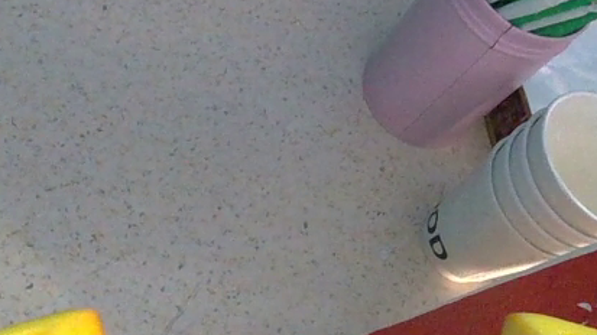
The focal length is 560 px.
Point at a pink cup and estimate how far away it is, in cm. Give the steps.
Pixel: (453, 58)
Endpoints: (404, 18), (499, 100)
Apparent size = √((499 − 404)² + (100 − 18)²) = 125 px
Real size ≈ 9.3 cm
Depth = focal length × real size / apparent size = 560 × 9.3 / 125 = 41.7 cm
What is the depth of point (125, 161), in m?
0.39
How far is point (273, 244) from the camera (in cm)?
39.9
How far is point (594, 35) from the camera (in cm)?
56.8
